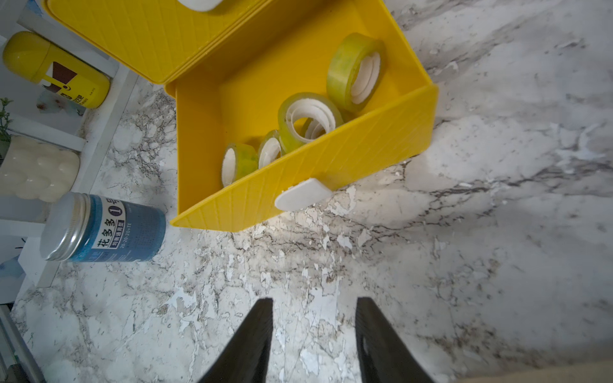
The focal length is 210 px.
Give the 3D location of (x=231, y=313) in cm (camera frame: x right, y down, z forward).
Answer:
(-6.8, 10.2, 19.0)

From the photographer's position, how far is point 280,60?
0.776ft

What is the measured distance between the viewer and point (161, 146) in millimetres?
317

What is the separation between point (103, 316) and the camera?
27.5 cm

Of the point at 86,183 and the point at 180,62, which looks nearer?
the point at 180,62

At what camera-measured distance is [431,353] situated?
0.409ft

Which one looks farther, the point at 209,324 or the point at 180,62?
the point at 209,324

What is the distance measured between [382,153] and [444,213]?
54 mm

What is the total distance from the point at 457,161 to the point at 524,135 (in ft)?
0.122

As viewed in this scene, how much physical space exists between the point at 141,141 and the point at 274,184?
0.330m

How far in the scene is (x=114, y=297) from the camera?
0.275 meters

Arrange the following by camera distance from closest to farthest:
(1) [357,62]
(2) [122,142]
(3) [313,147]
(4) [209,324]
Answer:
1. (3) [313,147]
2. (1) [357,62]
3. (4) [209,324]
4. (2) [122,142]

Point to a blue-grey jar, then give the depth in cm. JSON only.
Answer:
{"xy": [106, 229], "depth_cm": 21.2}

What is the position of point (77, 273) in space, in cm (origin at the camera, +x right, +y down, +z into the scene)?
(-35.8, 12.1, 33.3)

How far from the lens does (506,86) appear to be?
0.142 metres

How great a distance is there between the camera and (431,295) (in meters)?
0.132

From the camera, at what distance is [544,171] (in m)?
0.123

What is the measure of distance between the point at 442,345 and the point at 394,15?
244 mm
